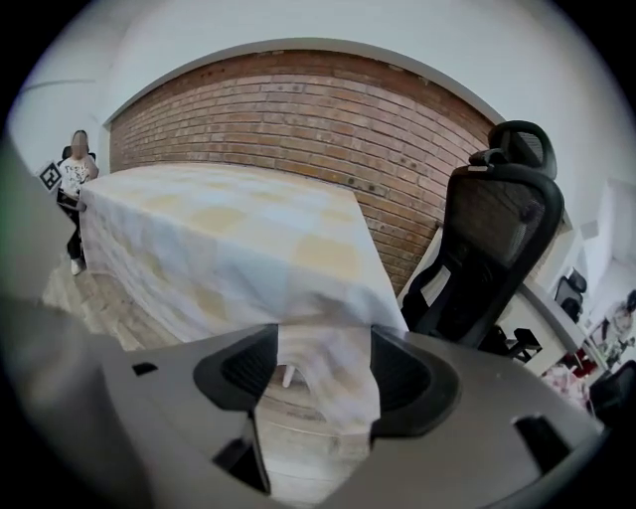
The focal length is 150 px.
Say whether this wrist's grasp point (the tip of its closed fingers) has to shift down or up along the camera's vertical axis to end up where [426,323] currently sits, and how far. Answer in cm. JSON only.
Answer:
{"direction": "down", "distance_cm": 21.5}

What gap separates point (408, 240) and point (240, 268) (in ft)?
3.030

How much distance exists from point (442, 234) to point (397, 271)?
0.398 m

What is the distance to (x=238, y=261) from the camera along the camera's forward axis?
7.8cm

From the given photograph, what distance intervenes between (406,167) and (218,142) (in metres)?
1.100

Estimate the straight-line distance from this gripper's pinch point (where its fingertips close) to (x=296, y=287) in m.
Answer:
0.044

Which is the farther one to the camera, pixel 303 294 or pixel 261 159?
pixel 261 159

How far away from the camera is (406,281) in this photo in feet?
3.062

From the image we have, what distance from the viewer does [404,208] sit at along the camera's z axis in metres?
0.730

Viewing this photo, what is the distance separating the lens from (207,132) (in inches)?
26.08

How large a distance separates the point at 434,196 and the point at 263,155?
960mm

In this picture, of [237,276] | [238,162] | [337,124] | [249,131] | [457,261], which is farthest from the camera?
[238,162]

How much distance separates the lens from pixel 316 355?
0.321ft

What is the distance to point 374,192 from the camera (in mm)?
722

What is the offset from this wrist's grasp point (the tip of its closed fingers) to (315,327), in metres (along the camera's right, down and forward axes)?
(0.004, -0.006, -0.016)

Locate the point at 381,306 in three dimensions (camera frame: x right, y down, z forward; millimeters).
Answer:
(35, 30, 80)

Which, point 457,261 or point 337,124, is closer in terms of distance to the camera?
point 457,261

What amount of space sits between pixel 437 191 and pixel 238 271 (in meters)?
0.955

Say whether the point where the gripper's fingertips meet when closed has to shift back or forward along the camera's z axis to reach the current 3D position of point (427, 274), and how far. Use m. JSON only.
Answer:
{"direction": "forward", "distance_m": 0.504}

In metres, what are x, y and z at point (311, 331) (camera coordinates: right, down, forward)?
(-0.006, 0.051, 0.093)

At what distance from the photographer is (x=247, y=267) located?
7.9cm

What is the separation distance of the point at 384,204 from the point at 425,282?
0.444 meters

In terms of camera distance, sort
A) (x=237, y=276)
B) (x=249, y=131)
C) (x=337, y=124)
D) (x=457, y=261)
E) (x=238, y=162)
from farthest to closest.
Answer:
(x=238, y=162), (x=249, y=131), (x=337, y=124), (x=457, y=261), (x=237, y=276)

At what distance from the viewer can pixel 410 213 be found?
2.413 ft

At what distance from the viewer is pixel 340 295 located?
79 mm

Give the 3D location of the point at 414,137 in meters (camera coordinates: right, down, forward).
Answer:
(0.468, -0.580, 0.557)

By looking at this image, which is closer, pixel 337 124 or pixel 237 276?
pixel 237 276
